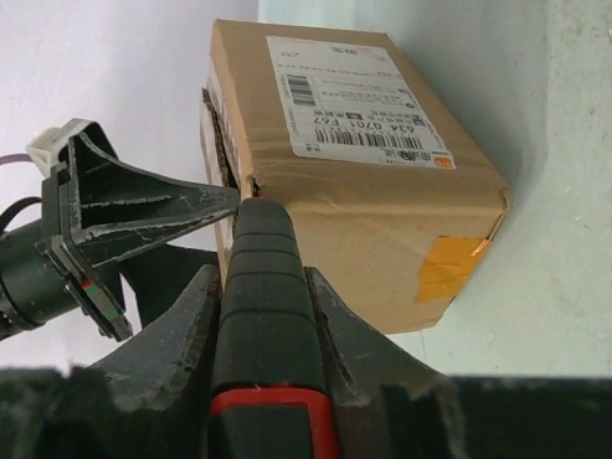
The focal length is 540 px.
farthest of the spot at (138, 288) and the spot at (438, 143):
The spot at (138, 288).
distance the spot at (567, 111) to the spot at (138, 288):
243 millimetres.
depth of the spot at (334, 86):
284 millimetres.
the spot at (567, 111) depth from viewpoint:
231 millimetres.
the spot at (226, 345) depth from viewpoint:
95 millimetres.
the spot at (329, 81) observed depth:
286 millimetres.
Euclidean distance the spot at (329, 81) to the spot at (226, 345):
217 millimetres.
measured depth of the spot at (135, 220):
263 millimetres.
